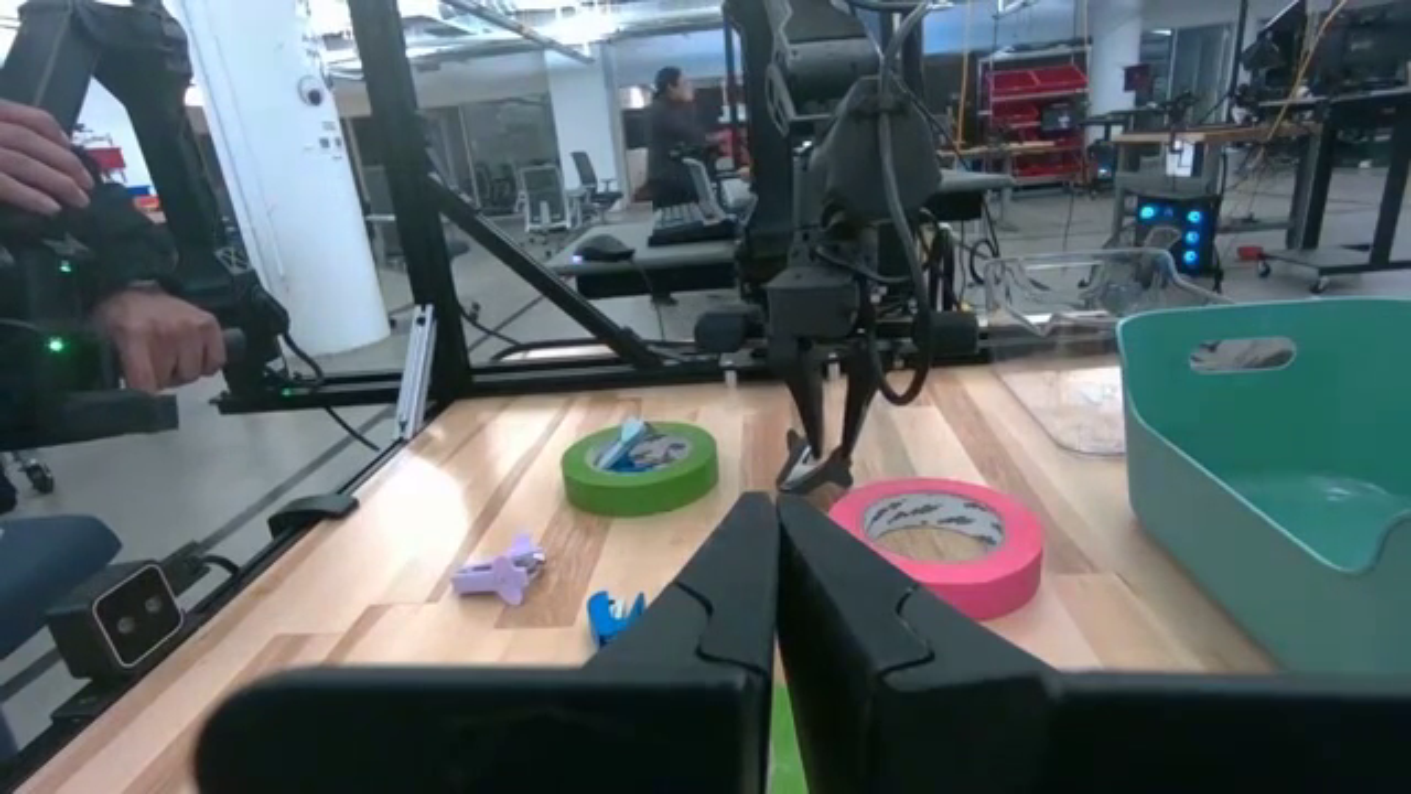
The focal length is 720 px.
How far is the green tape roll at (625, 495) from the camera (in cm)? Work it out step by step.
Real span ~ 11.3 cm
Edge pixels: (564, 478), (718, 463)
Span in the image = sqrt((718 - 564)**2 + (478 - 463)**2) = 155 px
Depth = focal length * real span / span in the image = 720 * 11.3 / 155 = 52.5 cm
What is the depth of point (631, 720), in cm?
3.5
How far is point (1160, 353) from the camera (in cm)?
43.5
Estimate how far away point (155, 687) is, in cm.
37.3
